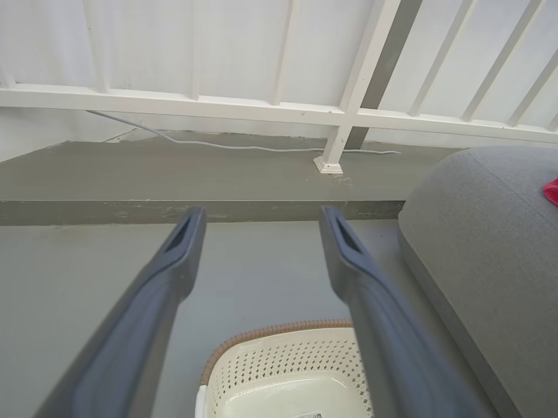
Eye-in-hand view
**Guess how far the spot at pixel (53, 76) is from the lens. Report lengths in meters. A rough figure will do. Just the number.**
0.60

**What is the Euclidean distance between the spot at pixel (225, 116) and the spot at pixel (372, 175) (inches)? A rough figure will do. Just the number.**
19

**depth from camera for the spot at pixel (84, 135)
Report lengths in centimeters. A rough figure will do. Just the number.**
74

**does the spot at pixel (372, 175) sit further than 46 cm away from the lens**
Yep.

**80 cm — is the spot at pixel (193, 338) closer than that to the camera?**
Yep.

